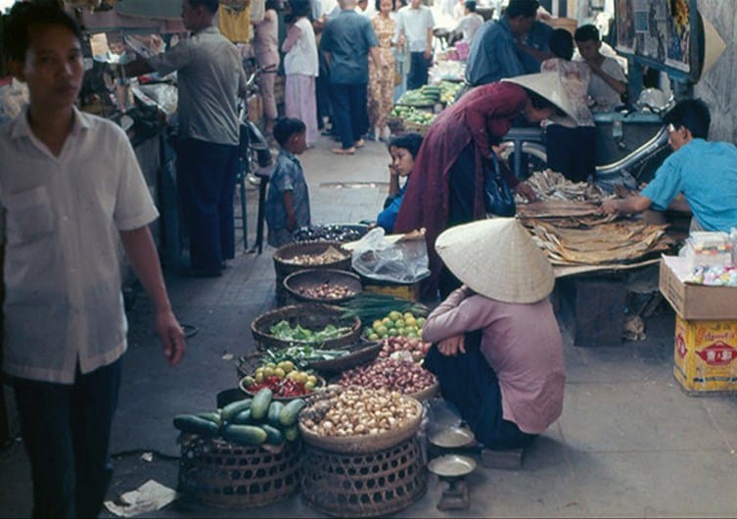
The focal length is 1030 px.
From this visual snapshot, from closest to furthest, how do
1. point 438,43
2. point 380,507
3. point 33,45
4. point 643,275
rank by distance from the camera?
1. point 33,45
2. point 380,507
3. point 643,275
4. point 438,43

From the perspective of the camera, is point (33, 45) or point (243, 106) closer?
point (33, 45)

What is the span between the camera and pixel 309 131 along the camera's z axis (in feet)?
48.5

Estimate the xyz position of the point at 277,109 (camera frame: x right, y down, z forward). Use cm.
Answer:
(-145, -239, 1633)

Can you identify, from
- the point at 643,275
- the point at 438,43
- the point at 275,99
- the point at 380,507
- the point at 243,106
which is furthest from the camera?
the point at 438,43

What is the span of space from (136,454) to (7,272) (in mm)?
2001

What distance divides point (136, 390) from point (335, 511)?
200 cm

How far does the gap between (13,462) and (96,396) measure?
1.78 m

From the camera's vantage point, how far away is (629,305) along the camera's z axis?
6.79 metres

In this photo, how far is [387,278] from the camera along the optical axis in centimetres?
709

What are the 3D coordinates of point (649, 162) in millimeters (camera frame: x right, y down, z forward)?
(2308, -800, 8430)

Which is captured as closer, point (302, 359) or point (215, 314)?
point (302, 359)

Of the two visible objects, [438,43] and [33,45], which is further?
[438,43]

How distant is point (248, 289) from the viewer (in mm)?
8133

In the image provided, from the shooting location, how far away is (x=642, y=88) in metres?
10.4

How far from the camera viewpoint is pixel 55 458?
3.45 m

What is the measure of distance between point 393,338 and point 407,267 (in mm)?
1101

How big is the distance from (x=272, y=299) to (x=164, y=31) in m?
2.99

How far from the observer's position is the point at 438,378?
5.14m

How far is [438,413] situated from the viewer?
17.8ft

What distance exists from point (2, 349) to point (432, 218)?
3.63 metres

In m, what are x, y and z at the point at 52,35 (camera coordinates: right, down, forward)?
(-1.02, -0.72, 3.32)

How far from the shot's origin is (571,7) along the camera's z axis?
17.3 meters
